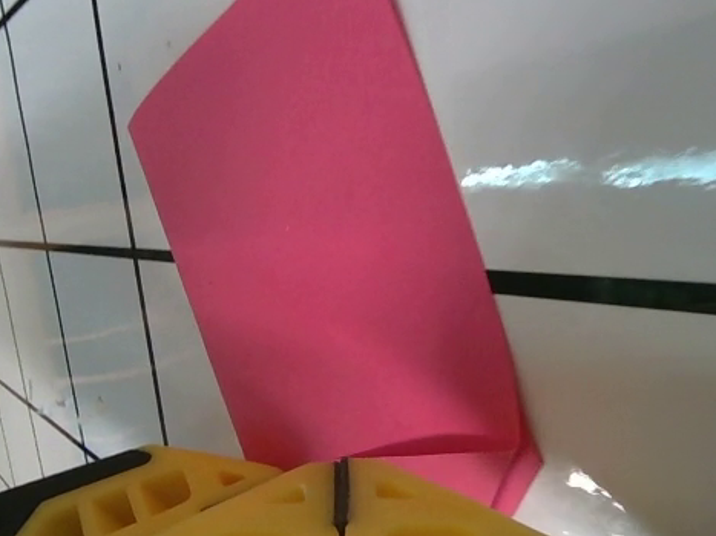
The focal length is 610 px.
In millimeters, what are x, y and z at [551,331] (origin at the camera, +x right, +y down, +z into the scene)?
(29, 10, 92)

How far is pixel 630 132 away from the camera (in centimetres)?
7.9

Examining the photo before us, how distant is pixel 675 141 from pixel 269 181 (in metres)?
0.084

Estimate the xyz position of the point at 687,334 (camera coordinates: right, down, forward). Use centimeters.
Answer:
(4.2, 0.8, 7.8)

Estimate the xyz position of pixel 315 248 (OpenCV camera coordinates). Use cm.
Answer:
(-0.9, -0.4, 12.8)

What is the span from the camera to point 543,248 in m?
0.090

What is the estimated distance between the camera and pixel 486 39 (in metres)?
0.091

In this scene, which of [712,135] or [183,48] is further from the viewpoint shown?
[183,48]

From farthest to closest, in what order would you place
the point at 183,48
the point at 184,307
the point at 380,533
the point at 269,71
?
the point at 184,307, the point at 183,48, the point at 269,71, the point at 380,533

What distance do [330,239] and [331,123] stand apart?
0.076 ft

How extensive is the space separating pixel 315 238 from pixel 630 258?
64mm

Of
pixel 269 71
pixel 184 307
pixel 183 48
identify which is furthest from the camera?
pixel 184 307

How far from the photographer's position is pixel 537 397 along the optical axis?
96 millimetres

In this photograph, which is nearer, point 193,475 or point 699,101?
point 699,101

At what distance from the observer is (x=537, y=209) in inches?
3.55

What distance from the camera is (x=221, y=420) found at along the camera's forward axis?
176 millimetres

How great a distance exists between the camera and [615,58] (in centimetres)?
7.8

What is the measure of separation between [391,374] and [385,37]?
0.203ft

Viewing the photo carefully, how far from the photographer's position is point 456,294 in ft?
0.339

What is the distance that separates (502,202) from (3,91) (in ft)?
0.890

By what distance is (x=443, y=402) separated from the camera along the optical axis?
0.359 ft

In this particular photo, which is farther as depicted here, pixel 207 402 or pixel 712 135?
pixel 207 402

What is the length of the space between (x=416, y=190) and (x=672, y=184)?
0.134 ft
